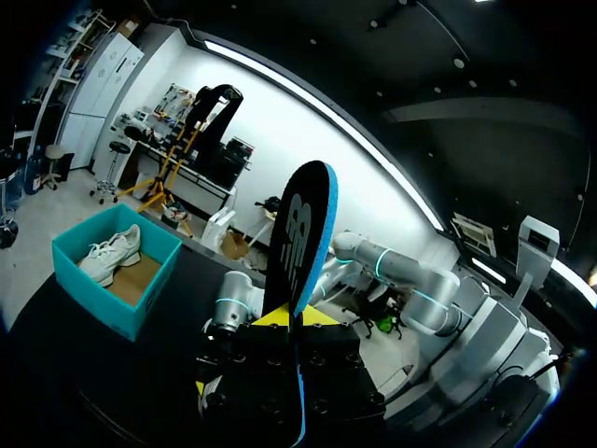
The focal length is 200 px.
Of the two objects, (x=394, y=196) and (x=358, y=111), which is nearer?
(x=358, y=111)

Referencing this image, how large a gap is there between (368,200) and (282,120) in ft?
6.827

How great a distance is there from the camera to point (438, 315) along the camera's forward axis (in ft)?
1.208

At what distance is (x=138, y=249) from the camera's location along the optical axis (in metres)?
0.565

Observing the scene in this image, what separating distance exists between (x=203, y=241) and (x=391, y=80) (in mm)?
3296

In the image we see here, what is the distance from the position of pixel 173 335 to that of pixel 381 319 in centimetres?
355.1

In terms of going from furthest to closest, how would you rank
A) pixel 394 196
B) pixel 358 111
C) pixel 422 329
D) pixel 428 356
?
pixel 394 196
pixel 358 111
pixel 428 356
pixel 422 329

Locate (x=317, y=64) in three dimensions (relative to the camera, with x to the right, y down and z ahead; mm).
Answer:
(311, -2465, 2196)

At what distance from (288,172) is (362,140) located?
4.277ft

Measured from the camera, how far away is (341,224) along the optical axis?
3.498m

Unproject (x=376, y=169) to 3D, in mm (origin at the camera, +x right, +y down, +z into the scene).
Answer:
(1476, -1105, 3343)

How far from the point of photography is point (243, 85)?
2441 millimetres

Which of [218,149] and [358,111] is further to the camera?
[358,111]

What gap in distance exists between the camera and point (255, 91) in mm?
2509

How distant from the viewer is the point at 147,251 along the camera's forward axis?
581 mm

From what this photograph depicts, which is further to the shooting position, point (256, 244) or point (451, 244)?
point (451, 244)

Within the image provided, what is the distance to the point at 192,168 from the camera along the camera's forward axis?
2303 mm

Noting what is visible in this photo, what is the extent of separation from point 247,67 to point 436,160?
3.745 m

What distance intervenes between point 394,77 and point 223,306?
2.976 m

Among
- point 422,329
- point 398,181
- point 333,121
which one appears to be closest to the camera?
point 422,329

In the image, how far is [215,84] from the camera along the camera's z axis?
2328mm

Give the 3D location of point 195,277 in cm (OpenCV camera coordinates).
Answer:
(-40.1, 19.3, 69.1)

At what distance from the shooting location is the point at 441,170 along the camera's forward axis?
302.9cm
